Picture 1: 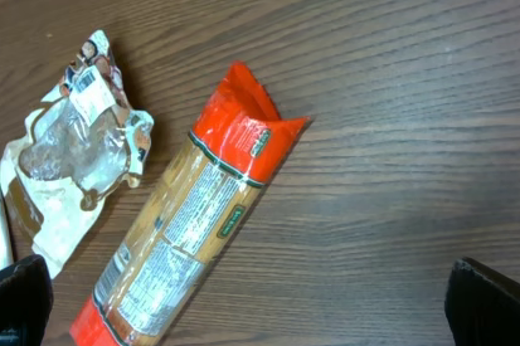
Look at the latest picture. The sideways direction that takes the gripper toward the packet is left.
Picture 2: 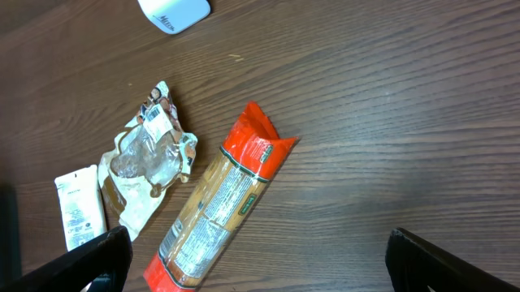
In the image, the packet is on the left.
